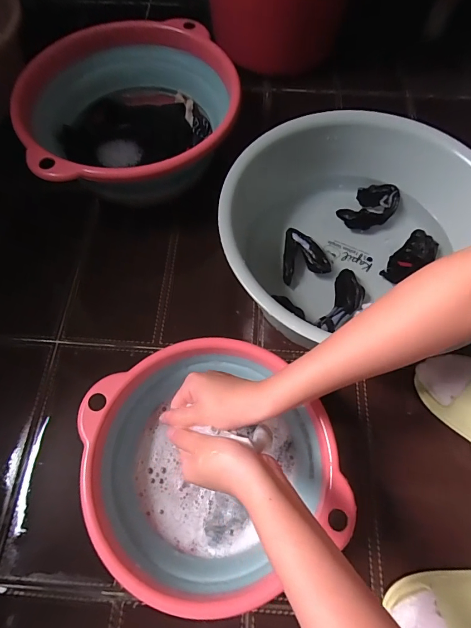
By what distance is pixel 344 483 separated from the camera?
384 mm

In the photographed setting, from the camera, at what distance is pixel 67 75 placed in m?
0.642

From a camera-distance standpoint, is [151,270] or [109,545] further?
[151,270]

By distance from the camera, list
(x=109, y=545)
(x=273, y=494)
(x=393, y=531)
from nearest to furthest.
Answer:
(x=273, y=494)
(x=109, y=545)
(x=393, y=531)

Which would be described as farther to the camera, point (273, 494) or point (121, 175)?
point (121, 175)

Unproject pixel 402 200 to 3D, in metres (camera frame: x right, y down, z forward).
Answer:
(0.285, -0.194, 0.626)

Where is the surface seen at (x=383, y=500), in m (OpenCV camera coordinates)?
(0.215, 0.272, 0.534)

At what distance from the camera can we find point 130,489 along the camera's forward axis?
44.2cm

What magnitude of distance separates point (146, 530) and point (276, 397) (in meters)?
0.237

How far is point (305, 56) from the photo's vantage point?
0.995 metres

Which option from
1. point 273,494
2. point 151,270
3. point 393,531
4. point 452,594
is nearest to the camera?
point 273,494

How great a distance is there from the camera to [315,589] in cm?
24.0

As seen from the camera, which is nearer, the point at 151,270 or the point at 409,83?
the point at 151,270

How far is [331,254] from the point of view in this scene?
596mm

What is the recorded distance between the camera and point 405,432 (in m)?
0.577

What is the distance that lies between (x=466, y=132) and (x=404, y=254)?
454 mm

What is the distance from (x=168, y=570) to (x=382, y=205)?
59.4 cm

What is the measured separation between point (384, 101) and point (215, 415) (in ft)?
2.641

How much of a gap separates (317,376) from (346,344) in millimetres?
37

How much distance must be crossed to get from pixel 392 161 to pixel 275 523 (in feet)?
1.857

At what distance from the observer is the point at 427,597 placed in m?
0.405

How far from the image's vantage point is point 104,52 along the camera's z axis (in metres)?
0.670

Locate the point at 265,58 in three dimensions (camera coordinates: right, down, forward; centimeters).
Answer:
(8.3, -69.8, 100.0)
